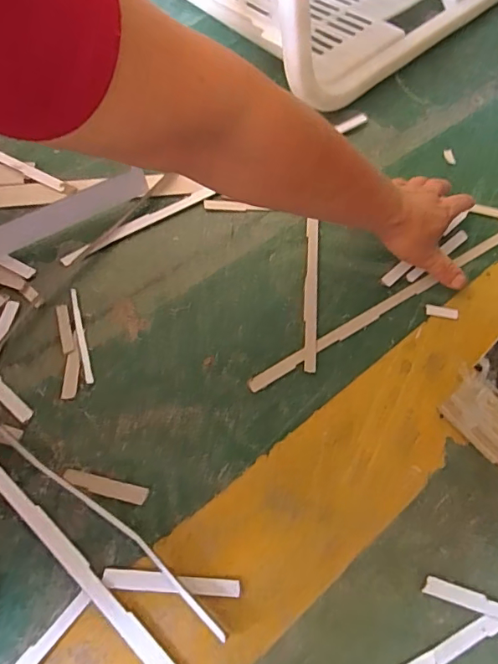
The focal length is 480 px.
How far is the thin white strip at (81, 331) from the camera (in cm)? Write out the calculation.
Endpoints: (71, 288), (89, 385)
Actual size: about 9.0 cm
Size in pixels = sqrt((89 - 71)^2 + (385 - 288)^2) = 99 px
Depth = focal length * actual size / size in pixels = 480 * 9.0 / 99 = 43.6 cm
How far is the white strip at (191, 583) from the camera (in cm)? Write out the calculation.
Endpoints: (102, 578), (240, 588)
Actual size: about 10.0 cm
Size in pixels = sqrt((240 - 102)^2 + (588 - 578)^2) = 138 px
Depth = focal length * actual size / size in pixels = 480 * 10.0 / 138 = 34.8 cm
